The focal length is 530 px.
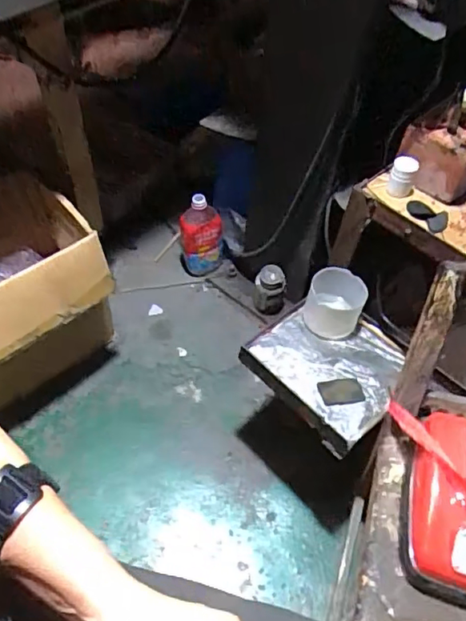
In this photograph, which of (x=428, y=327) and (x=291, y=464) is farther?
(x=291, y=464)

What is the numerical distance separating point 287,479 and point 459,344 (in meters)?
0.392

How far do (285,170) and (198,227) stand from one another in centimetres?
21.2

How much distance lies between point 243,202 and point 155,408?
0.484 meters

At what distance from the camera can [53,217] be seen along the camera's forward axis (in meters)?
0.946

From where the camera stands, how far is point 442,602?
61.9cm

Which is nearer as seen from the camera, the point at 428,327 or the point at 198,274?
the point at 428,327

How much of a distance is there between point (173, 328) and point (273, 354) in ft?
1.221

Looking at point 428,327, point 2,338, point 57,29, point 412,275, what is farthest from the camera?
point 412,275

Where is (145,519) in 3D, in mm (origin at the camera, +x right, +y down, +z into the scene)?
(-153, 366, 934)

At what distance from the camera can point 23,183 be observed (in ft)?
3.124

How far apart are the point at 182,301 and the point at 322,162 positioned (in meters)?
0.480

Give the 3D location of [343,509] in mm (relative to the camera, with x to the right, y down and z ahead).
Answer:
(196, 351, 949)

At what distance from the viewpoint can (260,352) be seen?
0.832m

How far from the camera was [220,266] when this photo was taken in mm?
1207

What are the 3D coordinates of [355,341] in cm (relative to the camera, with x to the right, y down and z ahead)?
(20.0, 5.0, 86.8)

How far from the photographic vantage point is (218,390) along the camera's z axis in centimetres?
107.9

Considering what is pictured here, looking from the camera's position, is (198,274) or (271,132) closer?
(271,132)

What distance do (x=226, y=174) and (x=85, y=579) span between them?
904 millimetres

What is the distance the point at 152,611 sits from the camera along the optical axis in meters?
0.356

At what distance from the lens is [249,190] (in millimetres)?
1146

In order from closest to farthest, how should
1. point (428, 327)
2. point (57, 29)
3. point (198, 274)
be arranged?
1. point (428, 327)
2. point (57, 29)
3. point (198, 274)

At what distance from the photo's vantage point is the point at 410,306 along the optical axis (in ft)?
3.614
